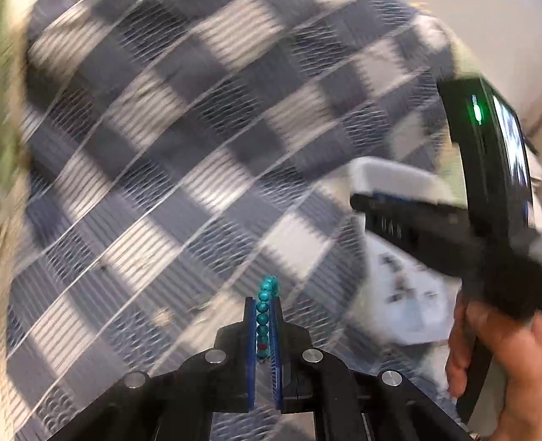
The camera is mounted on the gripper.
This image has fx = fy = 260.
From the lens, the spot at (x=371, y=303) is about 0.330 m away.
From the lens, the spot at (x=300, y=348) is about 0.081 m away.
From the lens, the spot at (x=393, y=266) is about 0.370 m away.
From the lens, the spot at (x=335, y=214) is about 0.402 m away.
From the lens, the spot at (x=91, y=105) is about 0.239 m away.
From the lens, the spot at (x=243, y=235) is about 0.344 m away.
